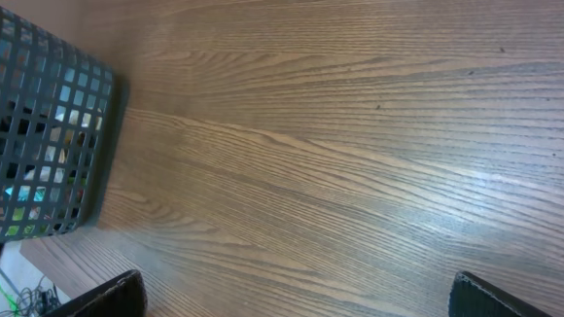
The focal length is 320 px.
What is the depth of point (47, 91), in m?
0.53
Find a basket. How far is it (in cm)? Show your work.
Position in the image: (57, 95)
Opposite edges: (57, 38), (57, 233)
Span in the image = 233 - 38 = 195 px
Real span ≈ 35.8 cm
Depth = focal length * real span / span in the image = 320 * 35.8 / 195 = 58.7 cm
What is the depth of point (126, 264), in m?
0.60
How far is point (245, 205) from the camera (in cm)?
47.3
